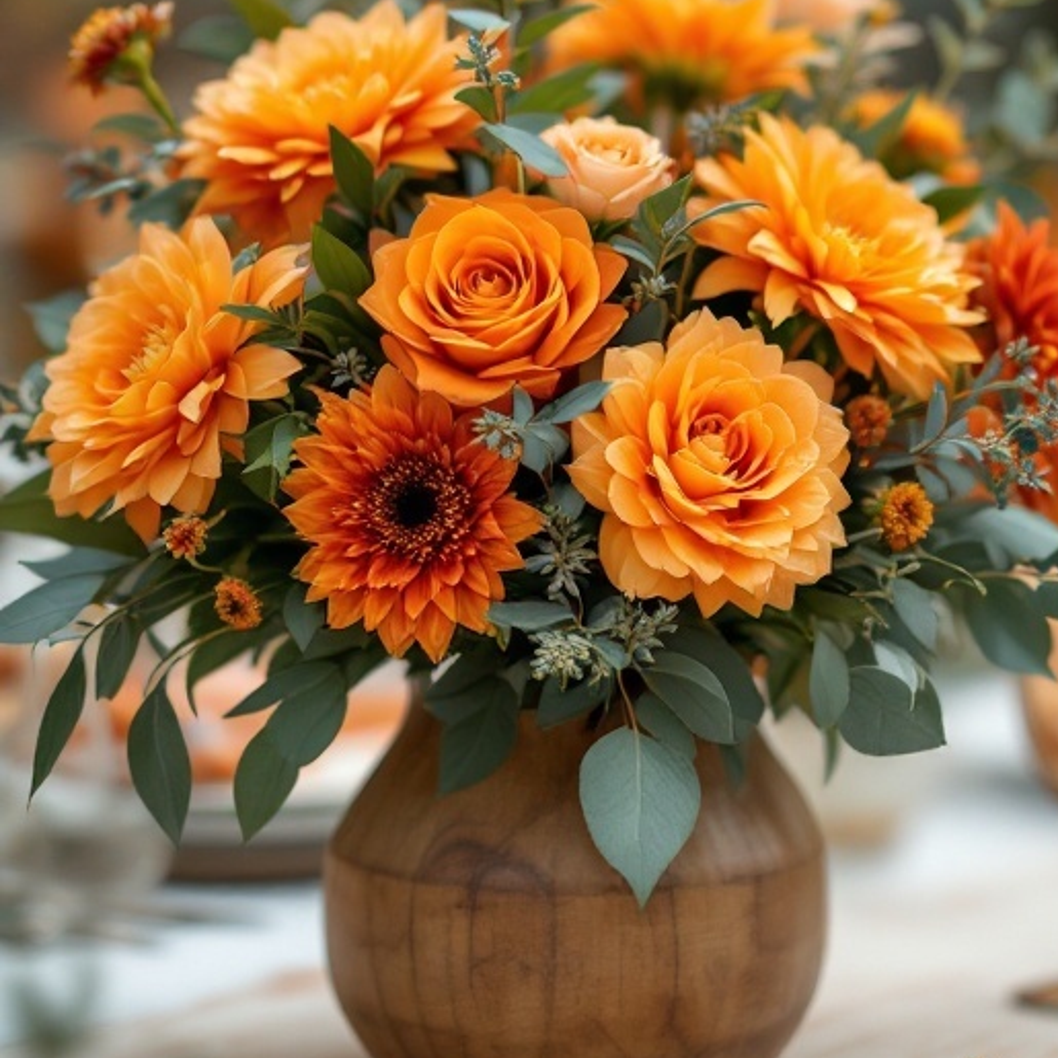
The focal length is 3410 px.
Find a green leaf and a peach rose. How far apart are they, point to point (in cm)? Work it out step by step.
Green leaf: at (639, 804), depth ≈ 103.0 cm
Peach rose: at (713, 469), depth ≈ 101.5 cm
Difference across the image ≈ 10.4 cm
Depth difference = 103.0 − 101.5 = 1.5 cm
Straight-line distance = √(difference across the image² + depth difference²) = √(10.4² + 1.5²) = 10.5 cm
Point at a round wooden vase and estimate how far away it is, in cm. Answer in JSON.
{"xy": [570, 935], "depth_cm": 106.5}
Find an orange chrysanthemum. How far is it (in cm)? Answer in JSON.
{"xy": [163, 374], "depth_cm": 104.5}
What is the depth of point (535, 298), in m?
1.033
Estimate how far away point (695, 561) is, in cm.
100.3
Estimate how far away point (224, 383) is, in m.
1.049
